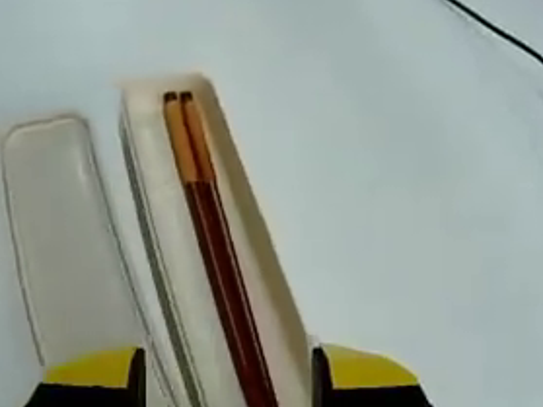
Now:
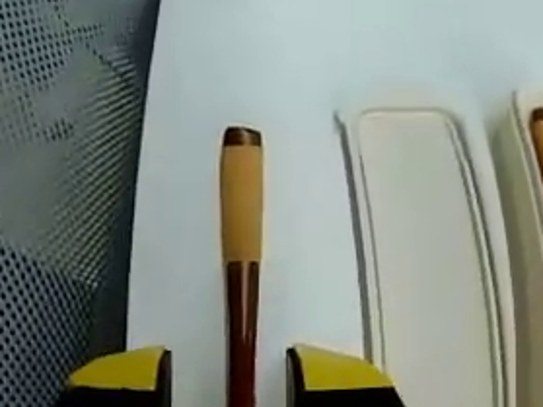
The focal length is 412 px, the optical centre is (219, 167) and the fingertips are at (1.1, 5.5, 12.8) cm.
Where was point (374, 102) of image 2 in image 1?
[18, 121]
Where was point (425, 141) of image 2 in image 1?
[58, 142]
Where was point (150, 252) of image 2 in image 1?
out of view
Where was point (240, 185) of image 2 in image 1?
out of view
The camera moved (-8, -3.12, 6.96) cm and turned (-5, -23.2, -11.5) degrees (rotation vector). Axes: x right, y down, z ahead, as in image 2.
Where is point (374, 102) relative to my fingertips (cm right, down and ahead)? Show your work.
Match in image 1: (18, 121)
Lens distortion: too large to triangulate
Estimated depth ≈ 17.4 cm
Right of the camera ≈ 6.9 cm
Down from the camera ≈ -2.9 cm
Offset = (right, down, depth) - fingertips = (6.9, -2.9, 17.4) - (1.1, 5.5, 12.8) = (5.8, -8.4, 4.6) cm
Is that point where the fingertips would close? no
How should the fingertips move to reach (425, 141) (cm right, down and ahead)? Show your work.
Match in image 1: (58, 142)
Lens distortion: too large to triangulate
Estimated depth ≈ 16.3 cm
Right of the camera ≈ 8.9 cm
Down from the camera ≈ -1.1 cm
Offset = (right, down, depth) - fingertips = (8.9, -1.1, 16.3) - (1.1, 5.5, 12.8) = (7.8, -6.6, 3.5) cm
Is that point where the fingertips would close? no
